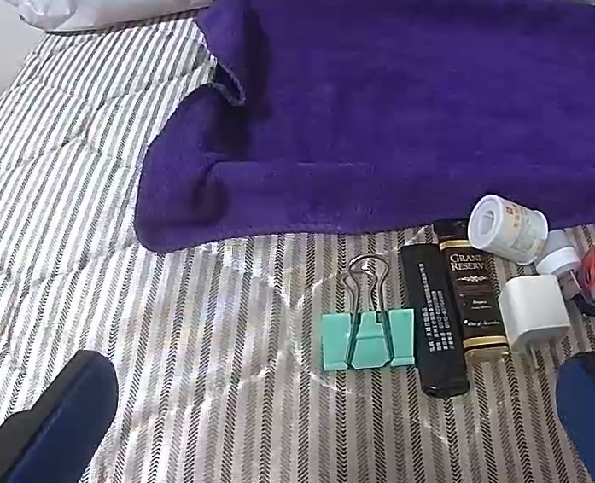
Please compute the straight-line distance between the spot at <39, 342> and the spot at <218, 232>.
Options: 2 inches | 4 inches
4 inches
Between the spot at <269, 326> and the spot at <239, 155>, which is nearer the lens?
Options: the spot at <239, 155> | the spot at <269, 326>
the spot at <269, 326>
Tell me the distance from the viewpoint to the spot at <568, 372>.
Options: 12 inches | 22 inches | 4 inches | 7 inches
4 inches
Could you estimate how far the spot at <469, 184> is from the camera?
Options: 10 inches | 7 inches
10 inches
